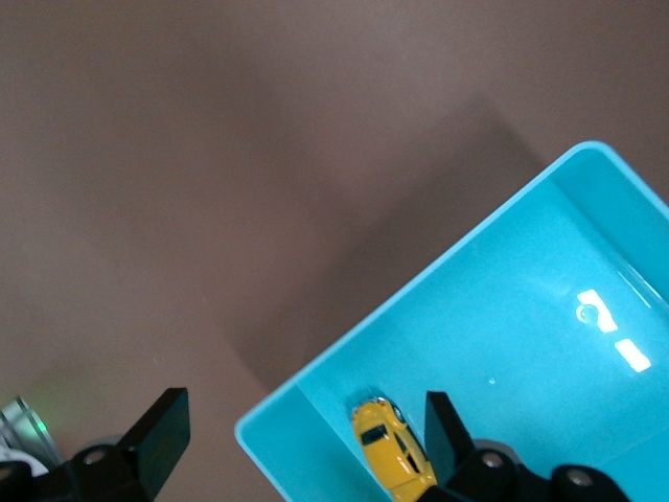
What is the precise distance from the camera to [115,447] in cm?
11.3

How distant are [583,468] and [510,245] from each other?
252mm

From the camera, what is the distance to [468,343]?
34.6cm

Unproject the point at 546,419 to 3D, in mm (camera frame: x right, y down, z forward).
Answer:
(175, 140, 336)

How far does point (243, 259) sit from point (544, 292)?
0.27m

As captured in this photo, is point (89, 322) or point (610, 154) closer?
point (610, 154)

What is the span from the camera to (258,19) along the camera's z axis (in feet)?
1.19

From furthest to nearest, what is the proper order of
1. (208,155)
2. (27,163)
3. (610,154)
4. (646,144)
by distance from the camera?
(27,163) > (208,155) > (646,144) > (610,154)

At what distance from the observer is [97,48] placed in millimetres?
408

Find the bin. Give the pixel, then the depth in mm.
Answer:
(501, 314), 337 mm

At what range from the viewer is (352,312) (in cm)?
37.0

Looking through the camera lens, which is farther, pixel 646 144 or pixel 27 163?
pixel 27 163

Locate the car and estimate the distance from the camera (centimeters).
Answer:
(393, 450), 34.3 centimeters

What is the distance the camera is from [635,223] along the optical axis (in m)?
0.26

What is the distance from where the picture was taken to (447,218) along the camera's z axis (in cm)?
34.1

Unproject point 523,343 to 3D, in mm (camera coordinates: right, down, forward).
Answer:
(155, 76, 334)

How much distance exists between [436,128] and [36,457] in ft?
1.86

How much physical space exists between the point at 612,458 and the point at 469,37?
0.36m

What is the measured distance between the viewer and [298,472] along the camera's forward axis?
0.32 meters
